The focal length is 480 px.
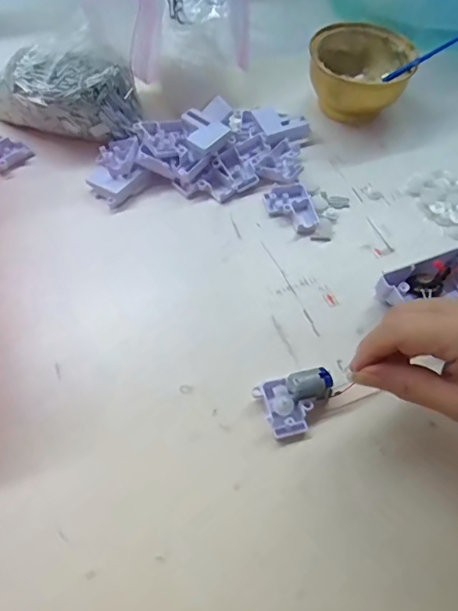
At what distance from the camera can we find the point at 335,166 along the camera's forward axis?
44.5 centimetres

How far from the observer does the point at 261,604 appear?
0.848 ft

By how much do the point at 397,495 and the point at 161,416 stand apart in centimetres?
15.2

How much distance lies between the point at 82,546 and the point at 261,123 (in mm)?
368

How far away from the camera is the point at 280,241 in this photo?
0.392 meters

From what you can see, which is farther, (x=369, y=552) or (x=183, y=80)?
(x=183, y=80)

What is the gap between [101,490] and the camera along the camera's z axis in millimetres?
283

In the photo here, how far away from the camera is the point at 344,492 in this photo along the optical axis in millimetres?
289

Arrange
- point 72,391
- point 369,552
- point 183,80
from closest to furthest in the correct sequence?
1. point 369,552
2. point 72,391
3. point 183,80

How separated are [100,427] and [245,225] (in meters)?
0.197

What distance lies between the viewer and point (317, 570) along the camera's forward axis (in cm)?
26.8

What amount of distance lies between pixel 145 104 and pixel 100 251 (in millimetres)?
188

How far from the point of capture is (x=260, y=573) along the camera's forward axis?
26.5cm

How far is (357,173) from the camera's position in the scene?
43.5 centimetres

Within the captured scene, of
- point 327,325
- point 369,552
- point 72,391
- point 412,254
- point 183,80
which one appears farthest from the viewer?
point 183,80

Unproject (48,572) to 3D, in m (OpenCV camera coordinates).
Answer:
(-0.097, 0.144, 0.259)

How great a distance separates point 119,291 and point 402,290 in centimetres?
20.5

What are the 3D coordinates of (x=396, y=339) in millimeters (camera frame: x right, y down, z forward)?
(87, 18, 251)

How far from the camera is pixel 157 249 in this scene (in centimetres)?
37.7

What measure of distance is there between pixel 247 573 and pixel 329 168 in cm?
33.8

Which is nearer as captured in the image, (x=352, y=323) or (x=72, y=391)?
(x=72, y=391)

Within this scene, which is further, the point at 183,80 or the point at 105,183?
the point at 183,80

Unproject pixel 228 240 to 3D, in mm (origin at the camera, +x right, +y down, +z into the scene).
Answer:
(0, -53, 388)
